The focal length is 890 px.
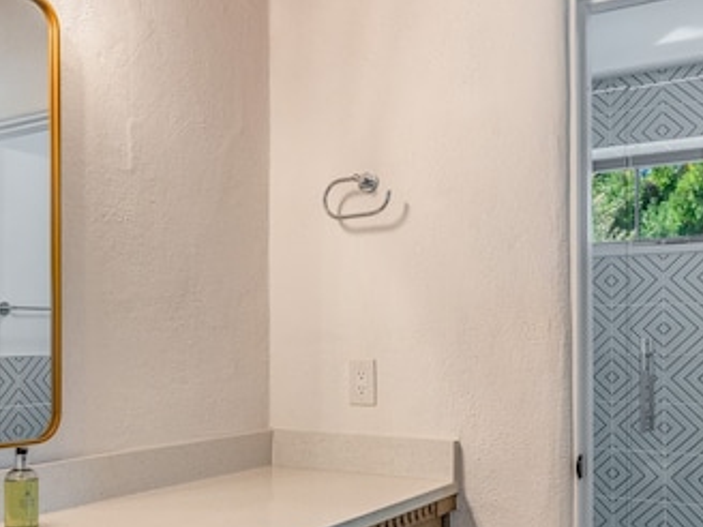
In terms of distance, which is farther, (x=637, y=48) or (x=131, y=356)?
(x=637, y=48)

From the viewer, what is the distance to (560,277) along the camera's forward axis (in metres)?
2.09

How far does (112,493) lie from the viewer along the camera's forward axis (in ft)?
5.99

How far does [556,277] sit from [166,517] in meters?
1.03

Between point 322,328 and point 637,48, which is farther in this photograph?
point 637,48

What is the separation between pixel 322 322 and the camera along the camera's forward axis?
7.75 ft

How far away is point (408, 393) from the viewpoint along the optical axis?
2221 mm

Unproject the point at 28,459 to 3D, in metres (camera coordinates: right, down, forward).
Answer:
(-0.64, 0.39, 1.68)

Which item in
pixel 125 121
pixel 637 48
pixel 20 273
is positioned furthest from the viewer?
pixel 637 48

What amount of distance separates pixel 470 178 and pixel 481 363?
44cm

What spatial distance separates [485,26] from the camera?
2.23m

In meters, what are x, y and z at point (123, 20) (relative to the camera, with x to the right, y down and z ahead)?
(-0.51, -0.54, 2.00)

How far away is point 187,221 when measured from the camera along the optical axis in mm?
2154

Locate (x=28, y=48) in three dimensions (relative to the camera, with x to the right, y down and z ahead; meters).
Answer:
(-0.64, -0.43, 1.74)

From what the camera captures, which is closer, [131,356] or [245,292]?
[131,356]

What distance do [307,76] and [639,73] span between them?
5.80 feet

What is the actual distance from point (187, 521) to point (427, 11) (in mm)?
1386

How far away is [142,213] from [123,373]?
1.23 feet

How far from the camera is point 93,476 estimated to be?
5.84 feet

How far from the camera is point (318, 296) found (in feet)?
7.80

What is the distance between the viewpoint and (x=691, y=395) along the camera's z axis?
352 centimetres

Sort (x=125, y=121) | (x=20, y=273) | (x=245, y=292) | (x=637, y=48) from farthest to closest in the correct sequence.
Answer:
(x=637, y=48) → (x=245, y=292) → (x=125, y=121) → (x=20, y=273)

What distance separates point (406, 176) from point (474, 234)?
237 millimetres
